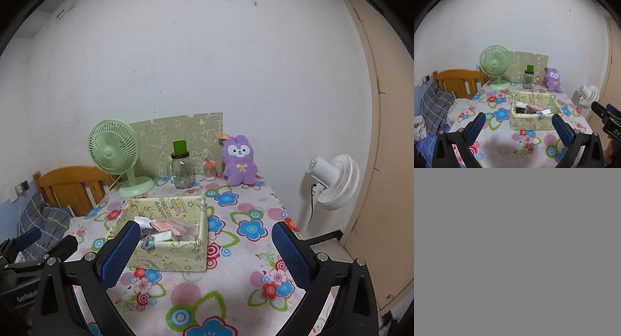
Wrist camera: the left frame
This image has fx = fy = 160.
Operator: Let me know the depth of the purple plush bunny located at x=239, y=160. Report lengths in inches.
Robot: 24.2
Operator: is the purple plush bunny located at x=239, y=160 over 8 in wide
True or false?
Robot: false
